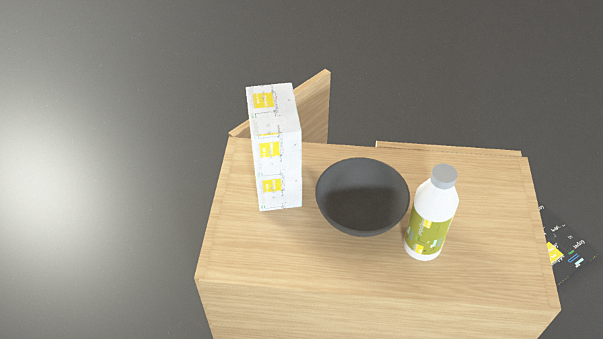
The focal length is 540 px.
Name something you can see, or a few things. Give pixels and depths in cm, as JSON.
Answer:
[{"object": "box", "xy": [276, 145], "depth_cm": 70.3}, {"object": "bowl", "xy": [362, 196], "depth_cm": 82.1}, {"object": "bottle", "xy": [431, 214], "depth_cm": 67.3}]

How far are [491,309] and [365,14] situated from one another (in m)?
1.38

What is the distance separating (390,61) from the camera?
1.73 metres

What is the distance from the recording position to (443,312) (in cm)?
73.9

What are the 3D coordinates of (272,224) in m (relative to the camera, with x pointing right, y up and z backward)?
(-0.042, -0.081, -0.794)

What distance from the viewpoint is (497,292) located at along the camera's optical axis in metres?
0.72

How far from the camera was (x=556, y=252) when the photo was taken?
1269 millimetres

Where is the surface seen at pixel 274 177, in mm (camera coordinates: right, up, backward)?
(-38, -11, -752)

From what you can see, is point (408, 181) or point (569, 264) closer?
point (408, 181)

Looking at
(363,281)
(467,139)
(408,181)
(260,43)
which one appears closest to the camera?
(363,281)

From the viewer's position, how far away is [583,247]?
4.188ft

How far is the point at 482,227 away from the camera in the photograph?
79.0cm

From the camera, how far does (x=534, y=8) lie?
1.91 meters

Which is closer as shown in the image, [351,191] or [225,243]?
[225,243]

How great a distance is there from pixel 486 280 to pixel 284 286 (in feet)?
0.90

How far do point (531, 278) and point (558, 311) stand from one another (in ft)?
0.17

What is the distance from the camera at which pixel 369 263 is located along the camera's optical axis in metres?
0.75

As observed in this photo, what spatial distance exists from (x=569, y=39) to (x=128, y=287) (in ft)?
5.13
